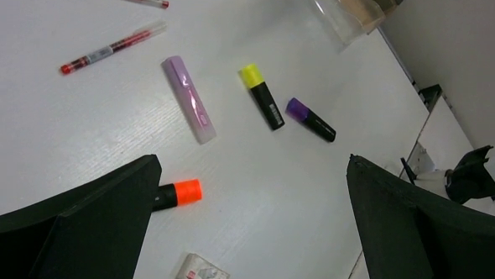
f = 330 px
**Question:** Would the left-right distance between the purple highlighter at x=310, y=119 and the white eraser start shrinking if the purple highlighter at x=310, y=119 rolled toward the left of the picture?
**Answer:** Yes

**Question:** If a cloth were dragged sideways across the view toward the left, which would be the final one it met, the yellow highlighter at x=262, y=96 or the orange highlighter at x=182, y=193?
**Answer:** The orange highlighter

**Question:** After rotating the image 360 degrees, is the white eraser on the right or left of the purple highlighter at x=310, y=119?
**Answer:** Left

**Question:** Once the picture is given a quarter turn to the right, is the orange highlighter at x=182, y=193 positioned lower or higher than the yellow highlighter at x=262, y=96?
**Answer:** Higher

